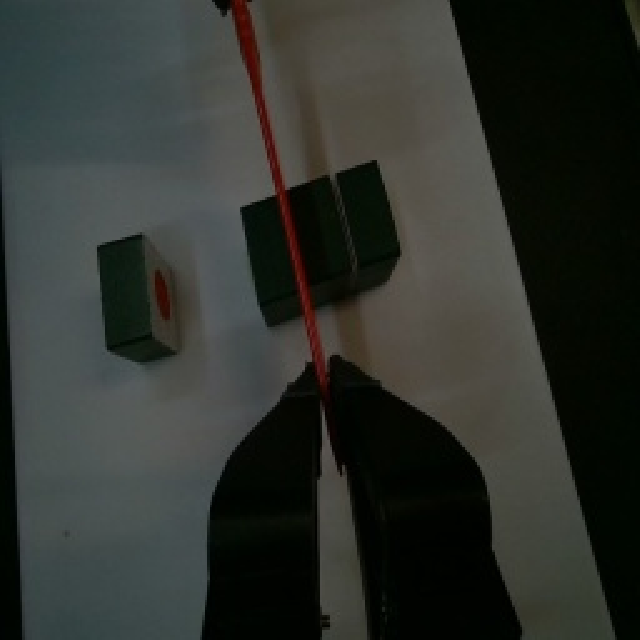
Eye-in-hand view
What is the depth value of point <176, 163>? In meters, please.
About 0.209 meters.
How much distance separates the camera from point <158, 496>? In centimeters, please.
It's about 18.1 centimeters away.
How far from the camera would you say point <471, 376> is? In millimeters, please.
Estimated at 190 millimeters.
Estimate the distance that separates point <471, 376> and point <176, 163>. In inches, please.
It's about 6.9 inches.
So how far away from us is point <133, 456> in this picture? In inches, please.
7.3 inches from the camera.
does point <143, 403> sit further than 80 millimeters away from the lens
Yes.
